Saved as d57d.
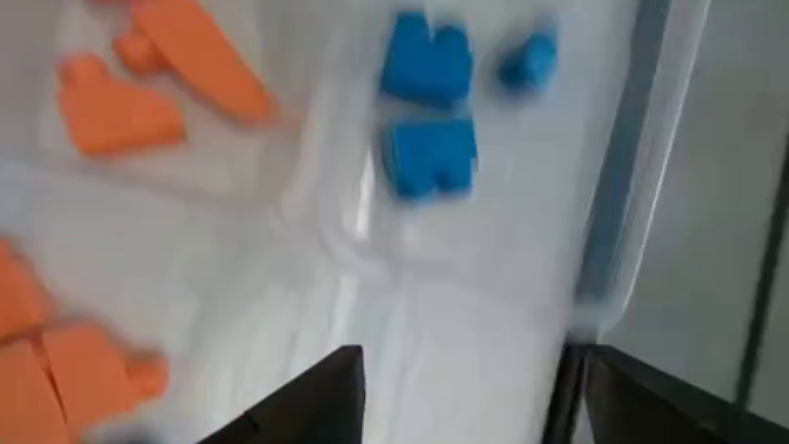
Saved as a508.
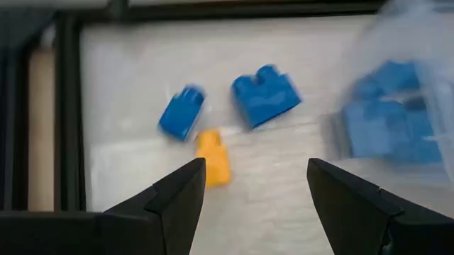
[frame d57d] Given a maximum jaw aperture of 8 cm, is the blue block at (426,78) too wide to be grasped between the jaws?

no

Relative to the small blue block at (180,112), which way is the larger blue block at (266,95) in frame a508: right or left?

right

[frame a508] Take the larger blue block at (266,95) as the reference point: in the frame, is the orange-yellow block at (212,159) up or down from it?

down

